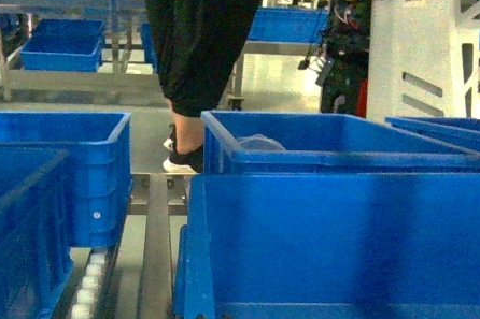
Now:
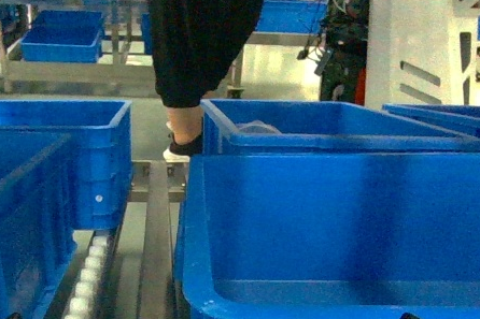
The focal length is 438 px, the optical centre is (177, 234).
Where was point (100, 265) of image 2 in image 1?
[98, 285]
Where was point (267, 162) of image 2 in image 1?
[270, 182]
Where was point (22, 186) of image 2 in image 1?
[15, 209]
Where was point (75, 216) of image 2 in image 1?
[72, 234]
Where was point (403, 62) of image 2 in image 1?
[404, 73]
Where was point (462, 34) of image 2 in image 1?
[464, 46]
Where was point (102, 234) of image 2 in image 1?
[100, 252]
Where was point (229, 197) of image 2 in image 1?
[231, 217]
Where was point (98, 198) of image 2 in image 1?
[96, 215]
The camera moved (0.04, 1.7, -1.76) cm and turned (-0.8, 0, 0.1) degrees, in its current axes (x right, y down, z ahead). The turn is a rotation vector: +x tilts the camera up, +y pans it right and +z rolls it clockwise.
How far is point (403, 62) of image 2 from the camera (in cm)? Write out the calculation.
In image 1: (404, 73)
Lens distortion: small
With the camera's turn undone = (404, 73) rotated by (0.8, 0, -0.1) degrees = (405, 66)
Shift in y = 66 - 62 = 4 px, too small to triangulate
Depth by eye ≈ 141.5 cm
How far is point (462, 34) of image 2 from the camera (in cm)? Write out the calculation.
In image 1: (464, 46)
Lens distortion: small
With the camera's turn undone = (464, 46) rotated by (0.8, 0, -0.1) degrees = (465, 38)
Shift in y = 38 - 34 = 4 px, too small to triangulate
Depth by eye ≈ 146.2 cm
